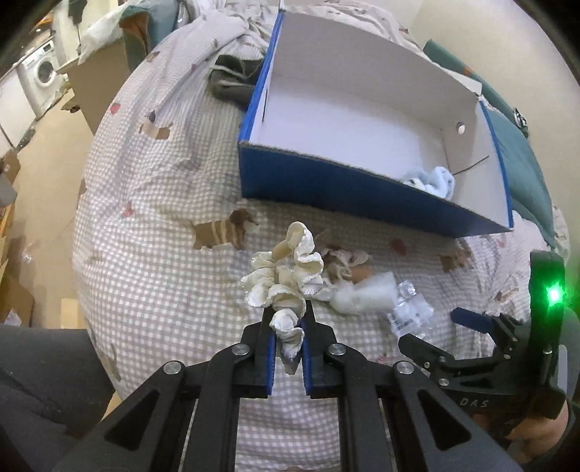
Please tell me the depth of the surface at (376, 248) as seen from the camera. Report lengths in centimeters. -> 25 cm.
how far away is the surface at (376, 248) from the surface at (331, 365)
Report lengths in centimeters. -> 20 cm.
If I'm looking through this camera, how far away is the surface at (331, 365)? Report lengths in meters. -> 0.07 m.
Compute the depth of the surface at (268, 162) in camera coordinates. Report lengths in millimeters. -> 154 mm.
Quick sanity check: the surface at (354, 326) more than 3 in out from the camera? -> Yep.
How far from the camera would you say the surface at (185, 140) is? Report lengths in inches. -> 10 in.
